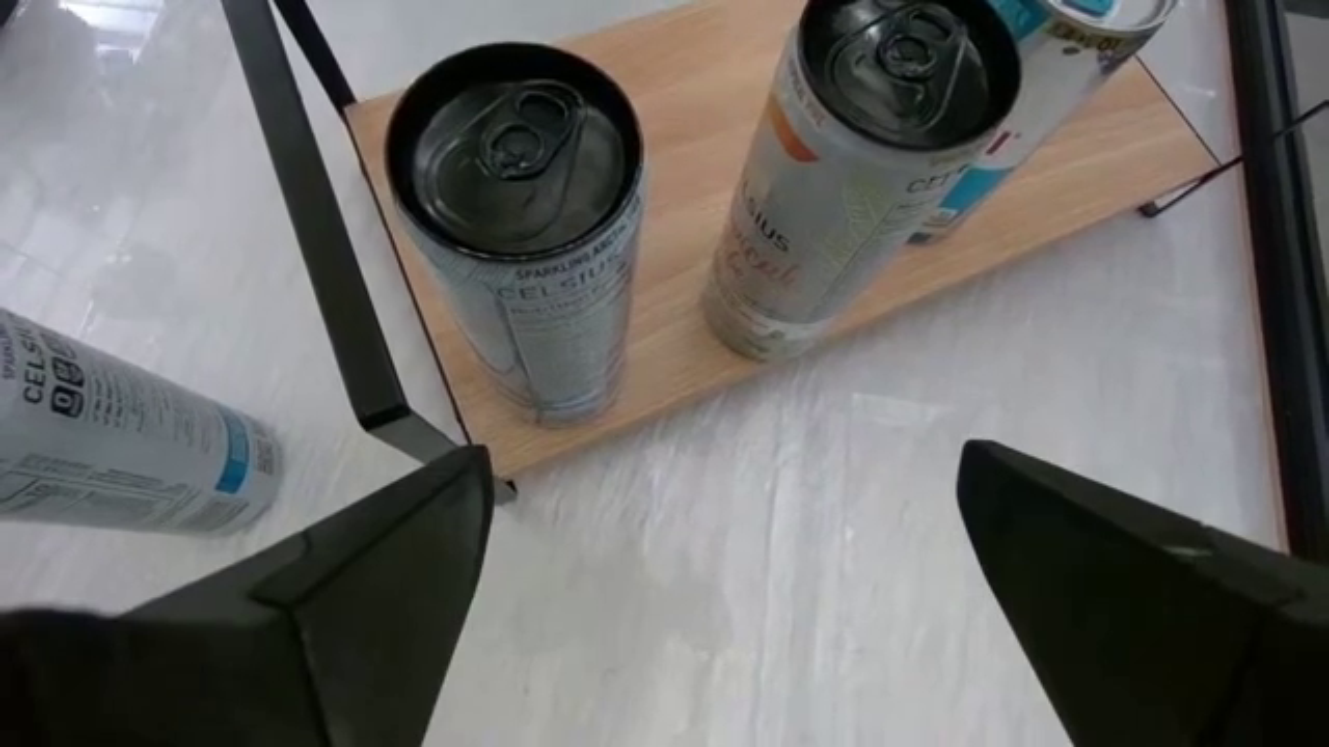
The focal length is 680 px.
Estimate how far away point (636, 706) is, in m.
0.29
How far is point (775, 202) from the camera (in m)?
0.20
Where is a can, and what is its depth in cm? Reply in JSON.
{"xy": [898, 71], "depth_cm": 15.8}
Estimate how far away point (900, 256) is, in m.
0.31
